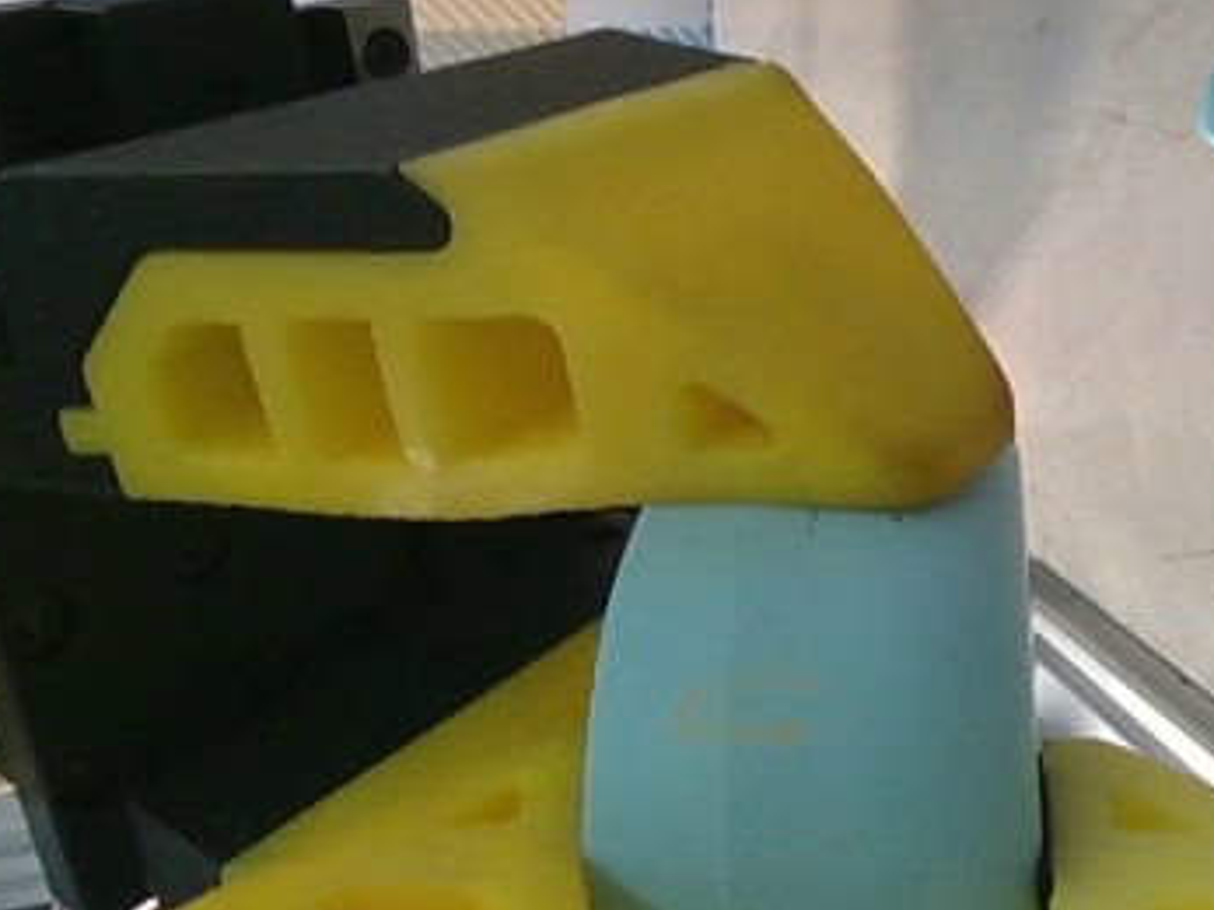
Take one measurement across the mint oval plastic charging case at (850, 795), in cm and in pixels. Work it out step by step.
Real span ≈ 2.6 cm
Edge pixels: (584, 804), (1038, 790)
Apparent span = √((1038 − 584)² + (804 − 790)²) = 454 px
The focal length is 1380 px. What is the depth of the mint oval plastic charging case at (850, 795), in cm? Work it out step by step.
Distance = focal length × real span ÷ apparent span = 1380 × 2.6 ÷ 454 = 7.9 cm
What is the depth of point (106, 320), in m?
0.097
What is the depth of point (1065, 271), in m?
0.430
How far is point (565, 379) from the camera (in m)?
0.093
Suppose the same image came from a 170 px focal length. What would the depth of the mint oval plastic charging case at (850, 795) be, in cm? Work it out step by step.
Distance = focal length × real span ÷ apparent span = 170 × 2.6 ÷ 454 = 1.0 cm
